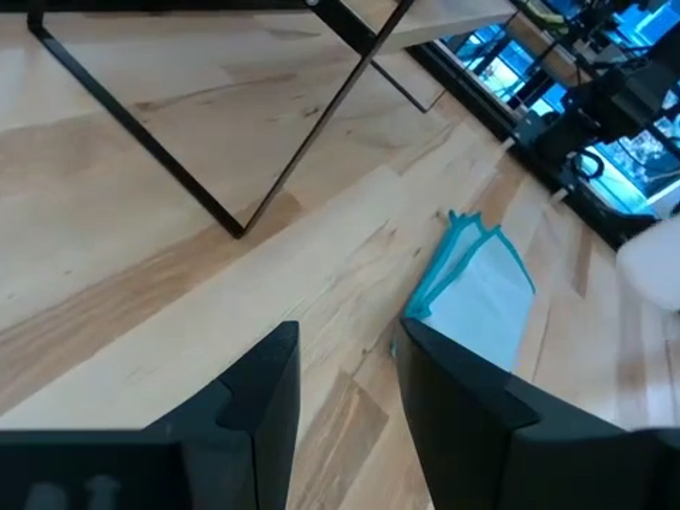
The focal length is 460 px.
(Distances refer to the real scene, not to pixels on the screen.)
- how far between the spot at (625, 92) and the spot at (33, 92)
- About 26.1 inches, straight-line.
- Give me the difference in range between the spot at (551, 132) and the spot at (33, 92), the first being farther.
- My estimate is 17.4 inches.
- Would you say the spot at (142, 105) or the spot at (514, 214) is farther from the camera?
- That's the spot at (514, 214).
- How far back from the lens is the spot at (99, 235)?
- I'd estimate 9.1 inches.
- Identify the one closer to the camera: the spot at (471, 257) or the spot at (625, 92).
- I'd say the spot at (471, 257).
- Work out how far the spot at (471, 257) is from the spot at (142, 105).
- Roughly 11.5 inches in a straight line.
